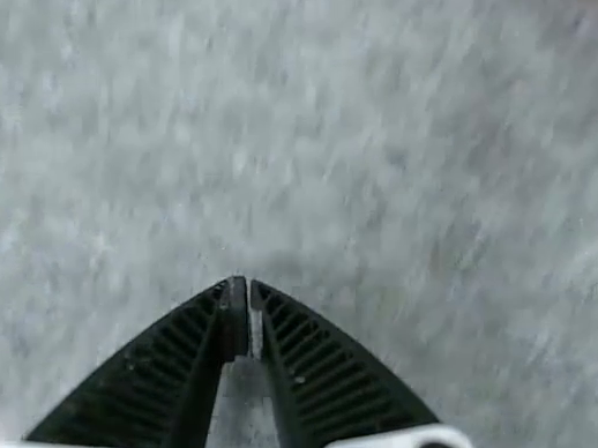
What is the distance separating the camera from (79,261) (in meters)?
0.130

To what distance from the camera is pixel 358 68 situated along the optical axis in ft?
0.482

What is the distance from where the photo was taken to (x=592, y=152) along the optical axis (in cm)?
15.7

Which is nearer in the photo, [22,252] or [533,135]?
[22,252]

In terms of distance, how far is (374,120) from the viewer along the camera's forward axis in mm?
147

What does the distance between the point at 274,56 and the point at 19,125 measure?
0.228 ft

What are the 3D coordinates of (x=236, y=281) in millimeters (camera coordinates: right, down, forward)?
(-15, 13, 121)

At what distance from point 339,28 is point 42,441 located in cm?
12.2

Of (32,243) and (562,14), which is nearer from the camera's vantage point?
(32,243)

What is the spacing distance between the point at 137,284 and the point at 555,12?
144 millimetres

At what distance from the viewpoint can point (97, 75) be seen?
13.4 centimetres

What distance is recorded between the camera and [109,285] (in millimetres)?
131

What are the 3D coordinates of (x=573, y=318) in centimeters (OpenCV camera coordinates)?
(7.6, 2.6, 15.1)

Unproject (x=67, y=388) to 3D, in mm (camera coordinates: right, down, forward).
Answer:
(-57, 41, 128)

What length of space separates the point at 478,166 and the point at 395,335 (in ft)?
0.173

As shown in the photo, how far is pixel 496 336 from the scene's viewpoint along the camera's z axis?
0.147 m

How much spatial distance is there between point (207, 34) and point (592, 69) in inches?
4.49

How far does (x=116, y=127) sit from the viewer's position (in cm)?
13.4

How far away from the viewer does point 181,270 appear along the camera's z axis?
0.134 meters

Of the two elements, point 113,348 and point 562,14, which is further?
point 562,14

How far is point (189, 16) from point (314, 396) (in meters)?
0.104
